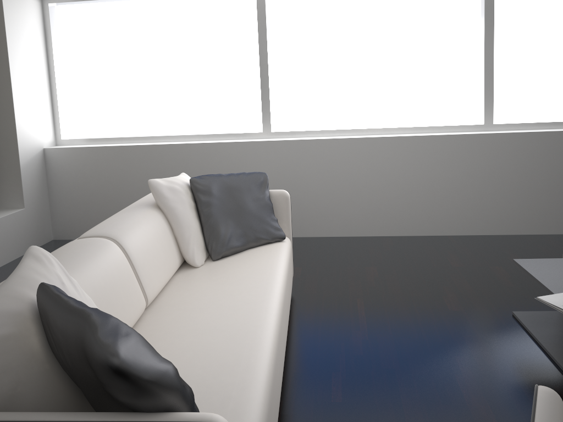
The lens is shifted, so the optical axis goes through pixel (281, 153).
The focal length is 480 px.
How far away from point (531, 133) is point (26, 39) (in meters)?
4.39

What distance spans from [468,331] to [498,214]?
6.10 ft

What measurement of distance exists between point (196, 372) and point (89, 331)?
2.36 ft

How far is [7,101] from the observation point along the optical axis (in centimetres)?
407

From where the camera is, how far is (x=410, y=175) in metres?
4.13

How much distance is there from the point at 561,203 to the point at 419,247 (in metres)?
1.28

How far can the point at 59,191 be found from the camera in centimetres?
450

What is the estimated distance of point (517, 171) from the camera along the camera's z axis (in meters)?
4.03

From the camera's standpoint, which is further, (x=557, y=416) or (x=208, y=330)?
(x=208, y=330)

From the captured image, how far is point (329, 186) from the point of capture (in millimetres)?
4220

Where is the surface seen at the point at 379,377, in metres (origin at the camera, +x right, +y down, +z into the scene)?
(0.43, 0.99, 2.14)

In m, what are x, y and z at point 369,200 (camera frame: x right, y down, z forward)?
(0.76, 0.42, 4.20)

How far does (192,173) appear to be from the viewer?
4338mm

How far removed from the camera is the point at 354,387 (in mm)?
2066

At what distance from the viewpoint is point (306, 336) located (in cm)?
252

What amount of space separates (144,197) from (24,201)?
1.97 metres

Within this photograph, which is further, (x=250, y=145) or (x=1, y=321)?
(x=250, y=145)

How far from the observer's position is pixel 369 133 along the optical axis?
14.2ft

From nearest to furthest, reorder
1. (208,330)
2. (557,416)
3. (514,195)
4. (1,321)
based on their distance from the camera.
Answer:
(557,416) < (1,321) < (208,330) < (514,195)

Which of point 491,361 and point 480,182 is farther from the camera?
point 480,182

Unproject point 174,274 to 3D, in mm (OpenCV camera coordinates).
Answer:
(-552, 625, 2487)

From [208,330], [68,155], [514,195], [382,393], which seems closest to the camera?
[208,330]

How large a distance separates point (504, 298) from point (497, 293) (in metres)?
0.07
